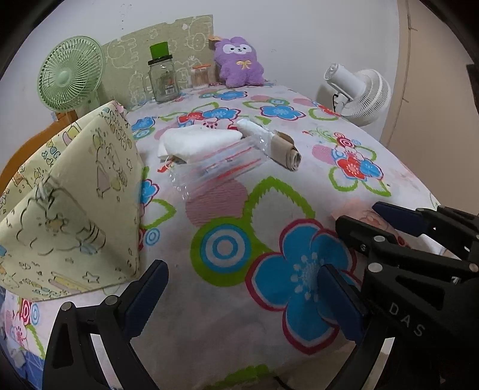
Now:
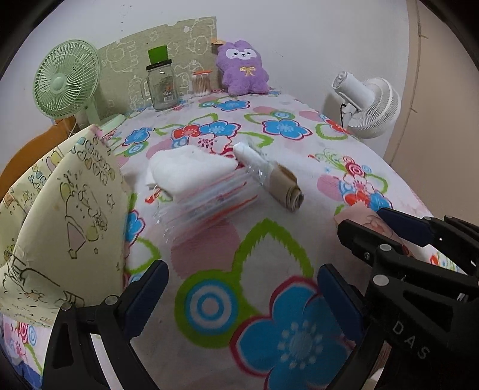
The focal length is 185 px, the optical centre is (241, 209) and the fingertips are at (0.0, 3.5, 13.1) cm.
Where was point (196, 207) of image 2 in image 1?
[207, 167]
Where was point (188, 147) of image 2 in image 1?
[195, 125]
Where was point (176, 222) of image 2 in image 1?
[190, 180]
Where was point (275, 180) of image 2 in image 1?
[275, 145]
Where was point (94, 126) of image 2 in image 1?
[114, 102]
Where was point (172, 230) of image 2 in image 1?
[187, 186]
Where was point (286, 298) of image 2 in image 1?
[294, 236]
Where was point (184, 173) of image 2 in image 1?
[196, 140]
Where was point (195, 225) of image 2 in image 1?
[206, 182]
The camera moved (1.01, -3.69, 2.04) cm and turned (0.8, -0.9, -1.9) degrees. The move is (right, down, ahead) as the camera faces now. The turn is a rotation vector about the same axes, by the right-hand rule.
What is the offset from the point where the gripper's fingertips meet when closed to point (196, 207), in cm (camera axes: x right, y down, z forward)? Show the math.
Match in image 1: (207, 167)
Lens distortion: small
Corrected for the turn = (207, 167) rotated by (-0.8, 0.9, 1.9) degrees = (211, 169)
Shift in y = 169 − 207 = -38 px
Pixels from centre = 169 − 209 = -40 px
Depth = (focal length × move down − pixels from centre × move ahead) / shift = (185 × (-3.69) − (-40) × 2.04) / (-38) = (-682.65 − (-81.6)) / (-38) = -601.05 / (-38) = 15.8 cm
Right of the camera = (x − centre x) × depth / focal length = (196 − 241) × 15.8 / 185 = -3.8 cm
Down from the camera = (y − centre y) × depth / focal length = (207 − 209) × 15.8 / 185 = -0.2 cm
From the fingertips = (right, down, depth) − fingertips = (-3.8, -0.2, 15.8) − (0.0, 3.5, 13.1) = (-3.8, -3.7, 2.7) cm
Between the fingers? no
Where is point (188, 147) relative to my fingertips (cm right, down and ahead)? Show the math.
Match in image 1: (195, 125)
Lens distortion: too large to triangulate
Estimated depth ≈ 21.1 cm
Right of the camera ≈ -6.4 cm
Down from the camera ≈ -7.6 cm
From the fingertips = (right, down, depth) − fingertips = (-6.4, -7.6, 21.1) − (0.0, 3.5, 13.1) = (-6.4, -11.1, 8.0) cm
Between the fingers? no
